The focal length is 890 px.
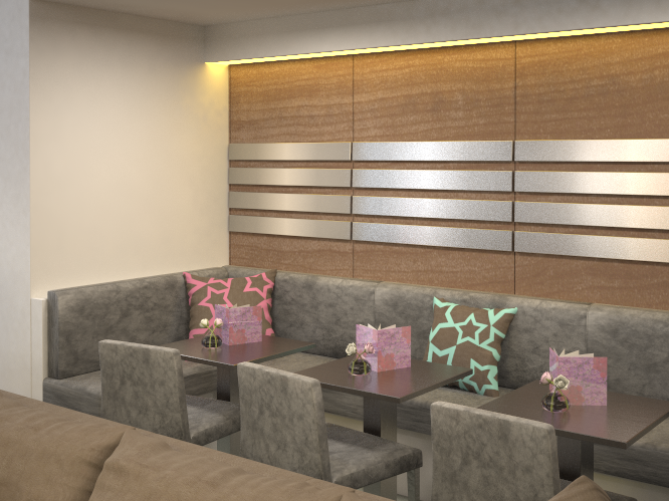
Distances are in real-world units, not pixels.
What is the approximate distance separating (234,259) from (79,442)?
98.5 inches

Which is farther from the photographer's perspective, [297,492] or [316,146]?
[316,146]

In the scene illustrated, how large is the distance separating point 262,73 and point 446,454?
9.27 ft

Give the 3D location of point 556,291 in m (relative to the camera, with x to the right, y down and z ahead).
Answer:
(0.97, 0.18, 3.91)

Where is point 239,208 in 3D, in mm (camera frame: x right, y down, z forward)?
(-537, -240, 5028)

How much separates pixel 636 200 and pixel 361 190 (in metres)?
1.40

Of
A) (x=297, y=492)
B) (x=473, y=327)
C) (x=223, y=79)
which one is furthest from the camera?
(x=223, y=79)

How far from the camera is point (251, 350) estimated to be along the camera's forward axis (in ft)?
12.3

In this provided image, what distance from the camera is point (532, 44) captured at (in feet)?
12.7

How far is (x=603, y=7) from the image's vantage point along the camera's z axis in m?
3.46

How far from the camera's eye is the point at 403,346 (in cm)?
344

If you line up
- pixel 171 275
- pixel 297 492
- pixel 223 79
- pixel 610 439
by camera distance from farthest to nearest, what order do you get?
pixel 223 79 → pixel 171 275 → pixel 610 439 → pixel 297 492

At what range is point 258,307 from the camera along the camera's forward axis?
3908 mm

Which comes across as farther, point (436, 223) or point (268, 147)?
point (268, 147)

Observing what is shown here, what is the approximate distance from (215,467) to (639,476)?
63.2 inches

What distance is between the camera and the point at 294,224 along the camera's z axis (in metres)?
4.77

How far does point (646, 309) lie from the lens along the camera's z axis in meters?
3.55

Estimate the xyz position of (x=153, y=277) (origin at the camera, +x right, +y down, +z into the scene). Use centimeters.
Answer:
(-91, 13, 450)

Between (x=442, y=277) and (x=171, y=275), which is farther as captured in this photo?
(x=171, y=275)

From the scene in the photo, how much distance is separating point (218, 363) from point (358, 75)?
171 cm

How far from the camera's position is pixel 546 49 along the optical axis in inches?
150

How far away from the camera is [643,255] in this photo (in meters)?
3.64

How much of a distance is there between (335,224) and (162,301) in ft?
3.13
